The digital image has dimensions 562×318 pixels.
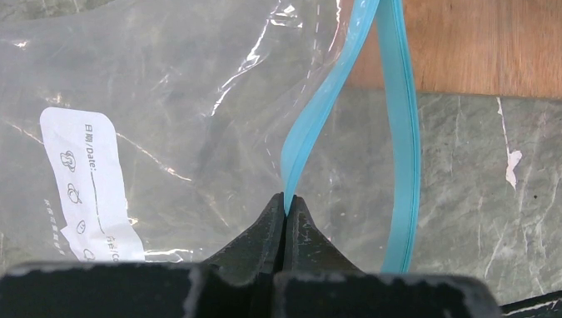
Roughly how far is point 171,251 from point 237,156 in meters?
0.097

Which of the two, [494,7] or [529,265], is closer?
[494,7]

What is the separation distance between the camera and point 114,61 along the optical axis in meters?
0.290

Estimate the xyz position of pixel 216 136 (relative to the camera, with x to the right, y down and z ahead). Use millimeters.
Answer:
(-52, -18, 295)

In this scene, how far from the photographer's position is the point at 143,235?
11.96 inches

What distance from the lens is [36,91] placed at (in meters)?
0.294

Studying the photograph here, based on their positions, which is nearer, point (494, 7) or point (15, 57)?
point (494, 7)

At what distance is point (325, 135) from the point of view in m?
0.293

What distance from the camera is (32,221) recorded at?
30.4cm

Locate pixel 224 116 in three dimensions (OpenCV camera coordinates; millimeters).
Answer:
(-45, -34, 293)

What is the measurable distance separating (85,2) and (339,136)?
0.734 feet

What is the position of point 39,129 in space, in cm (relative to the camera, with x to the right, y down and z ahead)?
(-19.1, -2.3, 29.7)

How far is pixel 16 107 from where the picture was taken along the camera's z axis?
29.5 cm

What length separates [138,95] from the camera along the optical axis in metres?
0.293

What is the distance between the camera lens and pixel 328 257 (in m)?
0.083

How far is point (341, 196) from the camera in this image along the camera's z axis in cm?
29.8

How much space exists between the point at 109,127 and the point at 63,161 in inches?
1.82

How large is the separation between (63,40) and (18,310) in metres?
0.313

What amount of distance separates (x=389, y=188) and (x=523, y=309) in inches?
6.60

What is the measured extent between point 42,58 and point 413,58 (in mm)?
289
